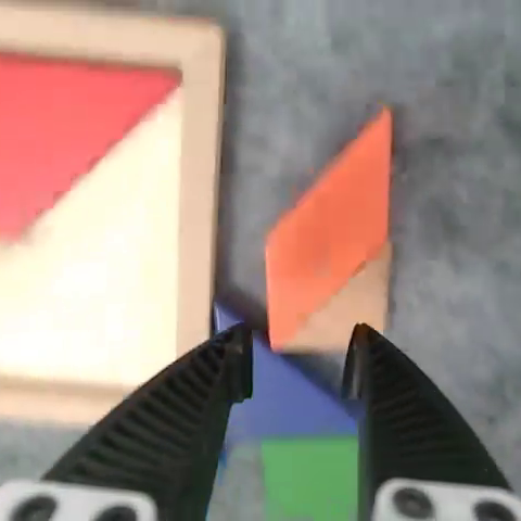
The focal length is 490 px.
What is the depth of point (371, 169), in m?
0.131
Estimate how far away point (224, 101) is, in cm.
13.5
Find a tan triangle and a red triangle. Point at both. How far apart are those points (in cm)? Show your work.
Tan triangle: pixel (359, 301), depth ≈ 14.8 cm
Red triangle: pixel (22, 125), depth ≈ 13.0 cm
Offset across the image ≈ 10.4 cm
Depth offset = 14.8 − 13.0 = 1.8 cm
Distance = √(offset across the image² + depth offset²) = √(10.4² + 1.8²) = 10.6 cm
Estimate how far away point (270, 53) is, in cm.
13.0
